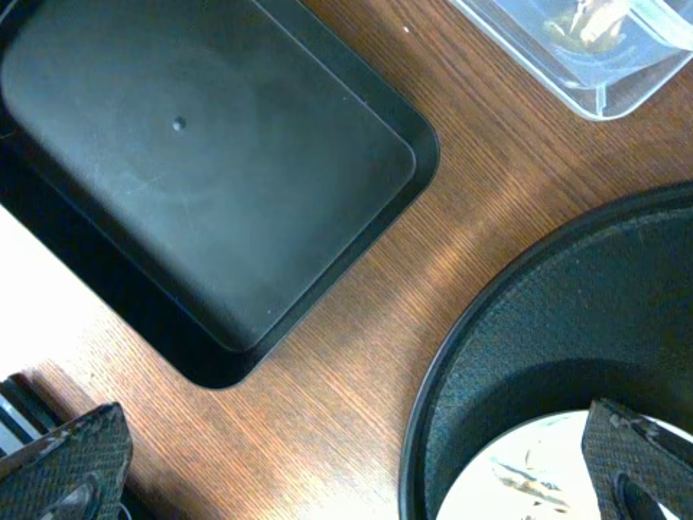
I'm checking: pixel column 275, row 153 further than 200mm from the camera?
Yep
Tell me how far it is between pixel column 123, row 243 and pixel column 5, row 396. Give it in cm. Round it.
12cm
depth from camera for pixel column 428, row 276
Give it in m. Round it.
0.28m
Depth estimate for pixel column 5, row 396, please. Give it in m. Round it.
0.30m
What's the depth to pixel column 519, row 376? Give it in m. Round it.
0.28m
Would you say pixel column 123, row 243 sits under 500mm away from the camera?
Yep
